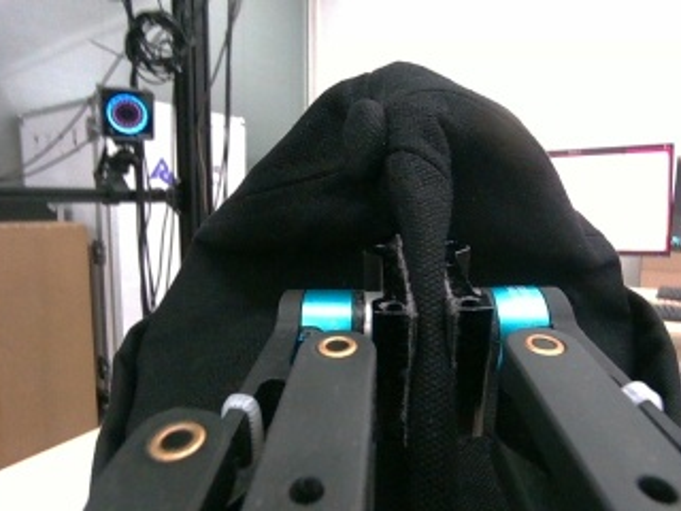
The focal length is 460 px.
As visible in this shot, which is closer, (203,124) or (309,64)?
(203,124)

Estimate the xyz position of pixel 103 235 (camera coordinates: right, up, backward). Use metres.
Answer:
(-0.938, 0.081, -1.878)

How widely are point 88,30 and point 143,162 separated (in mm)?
1547

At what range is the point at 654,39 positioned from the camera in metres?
1.971

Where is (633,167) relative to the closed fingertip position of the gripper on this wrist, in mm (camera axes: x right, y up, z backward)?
(965, 302, -1378)

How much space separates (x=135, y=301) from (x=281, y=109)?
4.946 ft

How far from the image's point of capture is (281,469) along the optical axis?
0.163 feet

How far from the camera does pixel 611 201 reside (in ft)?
5.005

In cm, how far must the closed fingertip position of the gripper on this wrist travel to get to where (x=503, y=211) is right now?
4.1

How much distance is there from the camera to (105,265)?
6.227ft

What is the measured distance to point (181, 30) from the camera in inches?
48.55

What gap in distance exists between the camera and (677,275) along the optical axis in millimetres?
2092

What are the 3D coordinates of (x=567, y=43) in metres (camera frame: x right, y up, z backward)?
(1.087, 1.016, -2.150)

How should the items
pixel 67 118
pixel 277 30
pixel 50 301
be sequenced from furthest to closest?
pixel 277 30 → pixel 67 118 → pixel 50 301

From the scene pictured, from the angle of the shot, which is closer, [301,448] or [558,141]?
[301,448]

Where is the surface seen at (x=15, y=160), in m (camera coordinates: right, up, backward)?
(-1.480, 0.434, -2.177)

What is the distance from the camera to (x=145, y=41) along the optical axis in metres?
1.235

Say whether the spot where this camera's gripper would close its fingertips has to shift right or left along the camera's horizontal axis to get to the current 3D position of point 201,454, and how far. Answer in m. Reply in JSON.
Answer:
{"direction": "left", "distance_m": 0.030}

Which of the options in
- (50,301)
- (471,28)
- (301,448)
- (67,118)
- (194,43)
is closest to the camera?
(301,448)

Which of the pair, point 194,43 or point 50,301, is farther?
point 50,301

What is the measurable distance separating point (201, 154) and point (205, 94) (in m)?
0.170

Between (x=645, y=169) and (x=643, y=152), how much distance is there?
5.7cm

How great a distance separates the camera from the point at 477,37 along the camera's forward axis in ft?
7.762

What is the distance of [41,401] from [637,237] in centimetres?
216.6

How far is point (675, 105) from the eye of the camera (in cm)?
194.4

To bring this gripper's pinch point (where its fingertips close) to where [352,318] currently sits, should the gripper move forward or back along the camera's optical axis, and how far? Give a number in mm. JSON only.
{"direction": "back", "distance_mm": 25}

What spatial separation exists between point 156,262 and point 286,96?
168.7 centimetres
